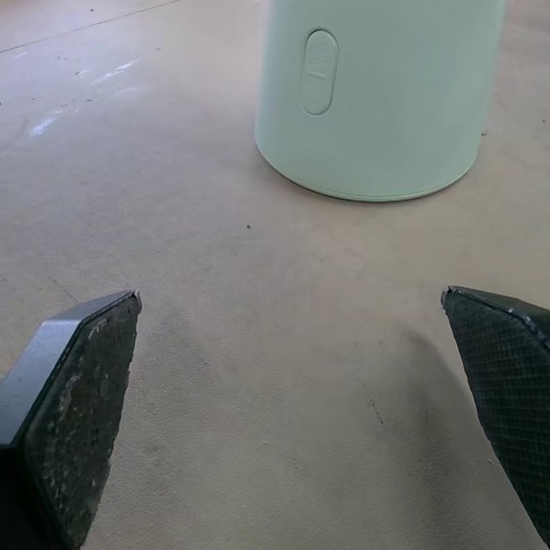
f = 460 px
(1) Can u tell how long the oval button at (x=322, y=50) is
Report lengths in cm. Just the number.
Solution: 2.2
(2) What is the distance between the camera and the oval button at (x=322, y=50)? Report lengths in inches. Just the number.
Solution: 4.7
